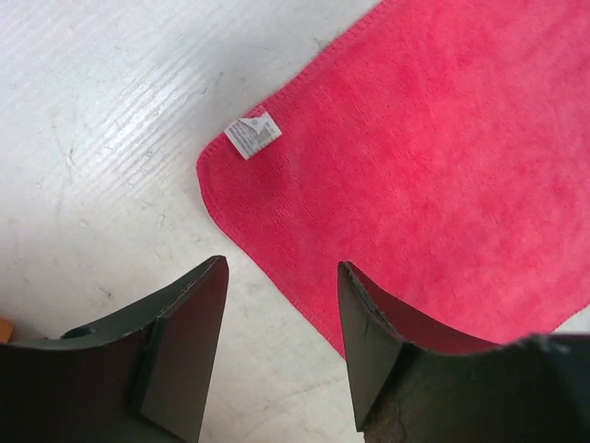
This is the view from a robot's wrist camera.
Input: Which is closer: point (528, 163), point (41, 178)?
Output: For point (528, 163) versus point (41, 178), closer to the camera is point (41, 178).
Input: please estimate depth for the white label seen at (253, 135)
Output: The estimated depth of the white label seen at (253, 135) from the camera is 19.6 cm.
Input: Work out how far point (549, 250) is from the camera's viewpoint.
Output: As far as I can tell, point (549, 250) is 26.4 cm from the camera.
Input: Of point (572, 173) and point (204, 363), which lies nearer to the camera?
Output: Between point (204, 363) and point (572, 173), the nearer to the camera turns out to be point (204, 363).
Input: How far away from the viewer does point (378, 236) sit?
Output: As far as I can tell, point (378, 236) is 23.7 cm from the camera.
